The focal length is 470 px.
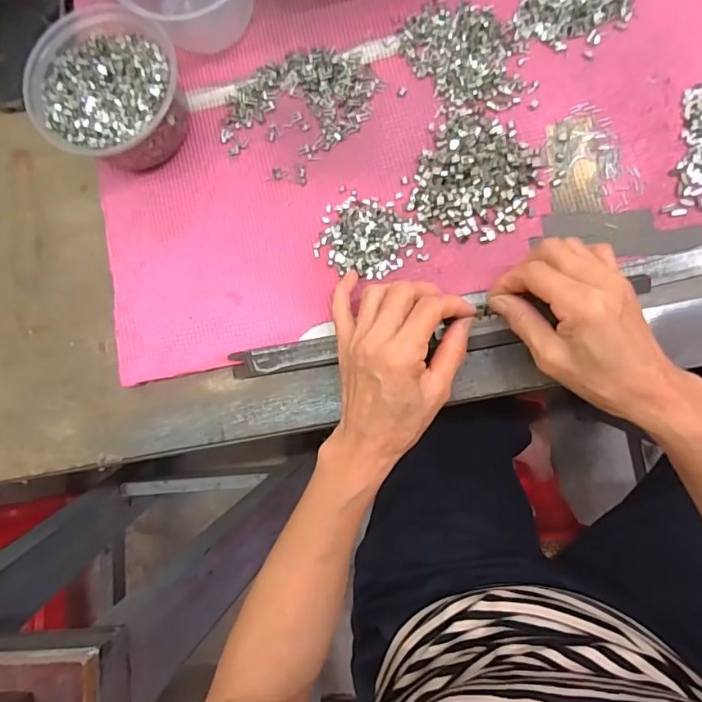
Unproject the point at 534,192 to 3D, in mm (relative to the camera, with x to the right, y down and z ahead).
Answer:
(140, -121, 360)

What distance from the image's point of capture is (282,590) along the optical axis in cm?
32.0

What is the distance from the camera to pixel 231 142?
1.339 feet

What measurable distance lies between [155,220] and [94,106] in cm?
8.7

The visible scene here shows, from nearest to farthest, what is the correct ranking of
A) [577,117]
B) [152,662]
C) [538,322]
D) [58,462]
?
[538,322] → [577,117] → [58,462] → [152,662]

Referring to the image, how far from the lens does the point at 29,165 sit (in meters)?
0.448

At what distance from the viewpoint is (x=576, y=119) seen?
1.198 ft

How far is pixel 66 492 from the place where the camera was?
111.8cm

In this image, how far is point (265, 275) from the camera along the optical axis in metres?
0.388

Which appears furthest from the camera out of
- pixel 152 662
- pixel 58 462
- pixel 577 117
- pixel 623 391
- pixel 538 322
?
pixel 152 662

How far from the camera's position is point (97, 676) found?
426mm

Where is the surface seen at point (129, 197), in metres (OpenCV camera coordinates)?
(-0.186, -0.130, 0.416)

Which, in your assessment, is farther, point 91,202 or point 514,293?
point 91,202

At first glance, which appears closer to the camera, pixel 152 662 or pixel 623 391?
pixel 623 391

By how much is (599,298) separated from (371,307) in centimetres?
14.3

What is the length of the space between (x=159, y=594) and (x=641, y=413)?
53.8 centimetres

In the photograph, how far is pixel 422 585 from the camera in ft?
1.640

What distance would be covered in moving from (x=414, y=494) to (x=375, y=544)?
0.242ft

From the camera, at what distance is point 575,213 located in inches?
14.06

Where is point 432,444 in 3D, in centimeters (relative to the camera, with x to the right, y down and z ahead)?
(9.8, 11.1, 55.8)

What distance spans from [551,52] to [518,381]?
26.0 cm

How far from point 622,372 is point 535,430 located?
65.3 cm

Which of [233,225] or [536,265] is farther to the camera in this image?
[233,225]
